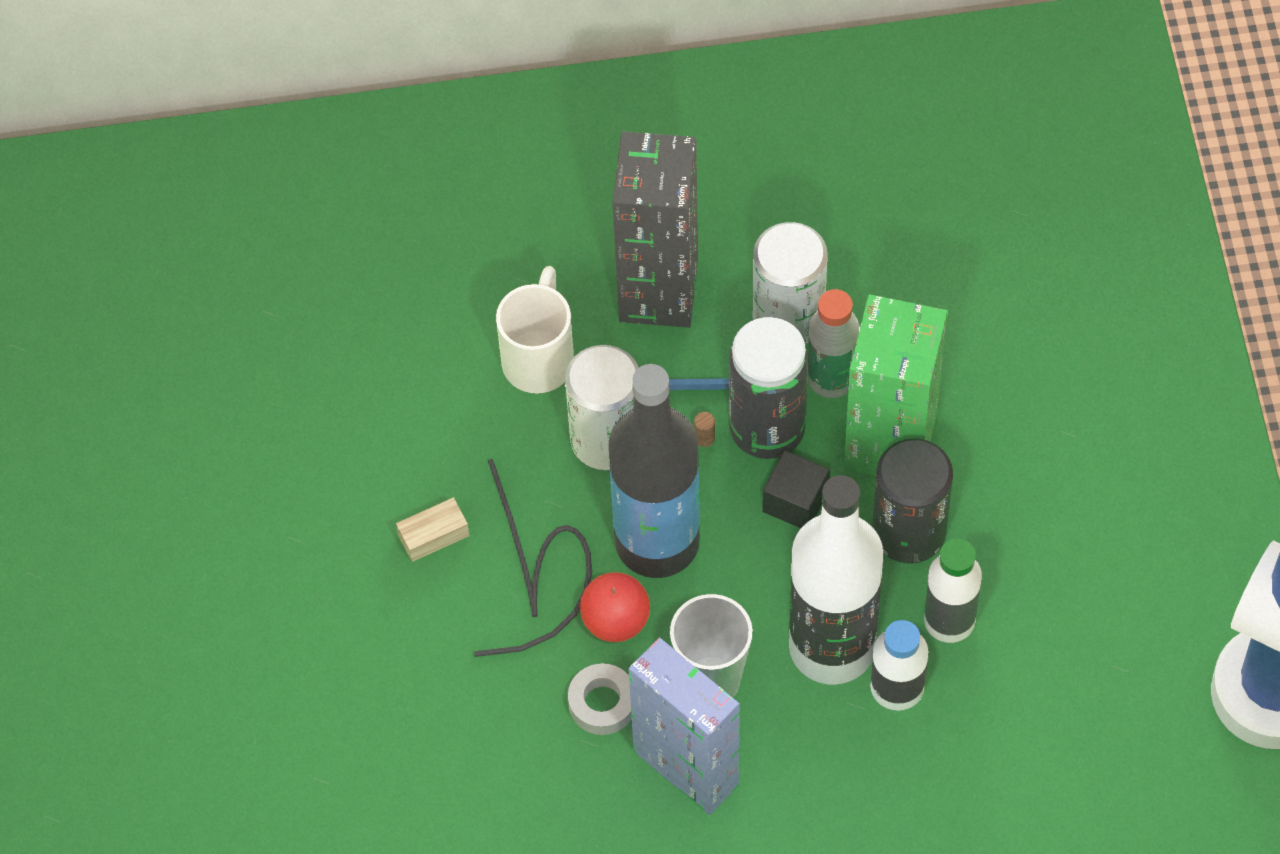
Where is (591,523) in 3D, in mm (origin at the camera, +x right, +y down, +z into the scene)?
(-43, 86, 3286)

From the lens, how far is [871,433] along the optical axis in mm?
3231

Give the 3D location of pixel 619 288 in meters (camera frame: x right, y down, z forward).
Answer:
(-0.019, -0.125, 3.324)

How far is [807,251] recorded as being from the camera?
3270 millimetres

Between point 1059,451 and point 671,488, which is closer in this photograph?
point 671,488

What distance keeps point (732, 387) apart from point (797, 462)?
93 millimetres

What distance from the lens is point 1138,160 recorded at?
344.8cm

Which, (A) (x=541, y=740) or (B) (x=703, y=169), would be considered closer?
(A) (x=541, y=740)

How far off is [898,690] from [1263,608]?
0.335 m

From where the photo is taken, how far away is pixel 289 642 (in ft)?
10.627

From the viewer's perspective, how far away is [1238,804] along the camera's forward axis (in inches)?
123.98

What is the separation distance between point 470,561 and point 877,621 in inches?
14.74

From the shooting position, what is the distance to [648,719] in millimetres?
3086

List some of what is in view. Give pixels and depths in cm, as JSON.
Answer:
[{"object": "bottle", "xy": [654, 481], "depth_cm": 309.3}, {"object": "jar", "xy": [768, 388], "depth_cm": 319.3}]

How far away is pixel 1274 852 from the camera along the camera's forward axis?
312.8 centimetres

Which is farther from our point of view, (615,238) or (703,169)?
(703,169)

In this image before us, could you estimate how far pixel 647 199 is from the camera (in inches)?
125.62

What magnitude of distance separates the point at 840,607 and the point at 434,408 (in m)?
0.480
